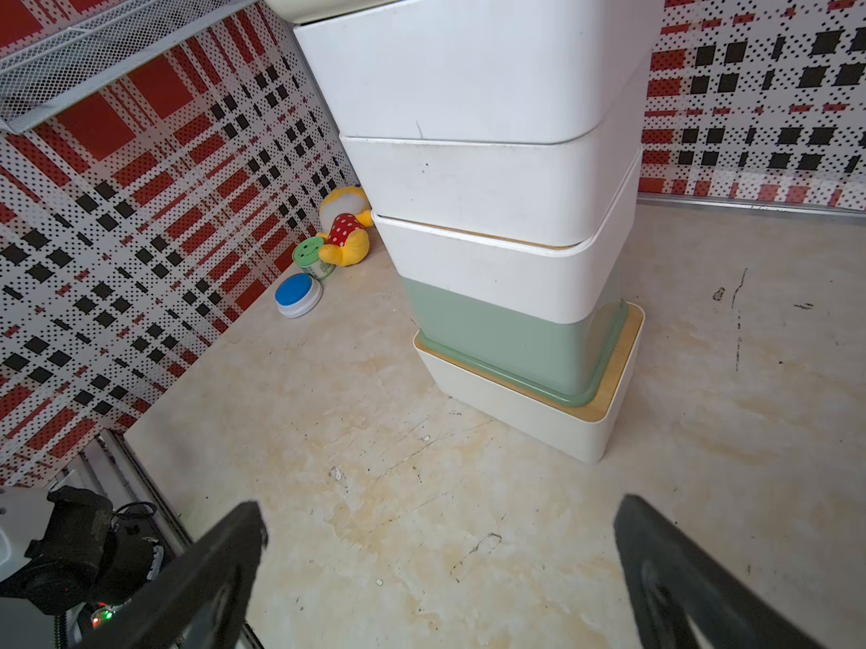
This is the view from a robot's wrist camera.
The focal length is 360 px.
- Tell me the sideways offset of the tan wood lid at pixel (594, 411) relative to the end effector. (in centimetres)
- Right 13.6 cm
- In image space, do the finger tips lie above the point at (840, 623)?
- Yes
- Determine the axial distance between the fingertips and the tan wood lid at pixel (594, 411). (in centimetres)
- Around 18.2 cm
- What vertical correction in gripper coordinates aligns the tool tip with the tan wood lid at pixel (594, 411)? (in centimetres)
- Down 11.5 cm
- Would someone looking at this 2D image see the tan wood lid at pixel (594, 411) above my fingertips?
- Yes
